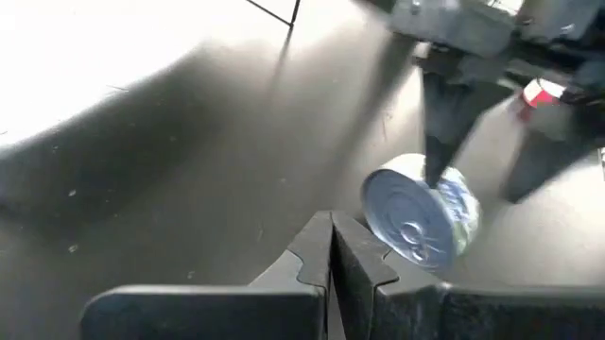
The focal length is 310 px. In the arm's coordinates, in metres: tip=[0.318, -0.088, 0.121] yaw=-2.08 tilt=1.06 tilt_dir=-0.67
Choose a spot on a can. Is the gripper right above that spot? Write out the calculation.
Can: pixel (421, 212)
Where the gripper would land: (267, 317)
Offset right in the picture ~ 0.087 m
Offset up in the picture ~ 0.053 m
Picture right, in the arm's axes = (cos(yaw), sin(yaw)) = (cos(-2.08), sin(-2.08)) = (-0.487, -0.873)
Picture up, in the arm's axes = (-sin(yaw), cos(yaw)) = (0.873, -0.487)
Move = offset right * picture right + offset up * picture up = 0.087 * (-0.487, -0.873) + 0.053 * (0.873, -0.487) = (0.004, -0.102) m
Goal = tip + move = (0.318, -0.088) + (0.004, -0.102) = (0.322, -0.190) m
Distance to move = sqrt(0.004**2 + (-0.102)**2) = 0.102 m
Lined up (within 0.02 m)? 0.102 >= 0.02, so no
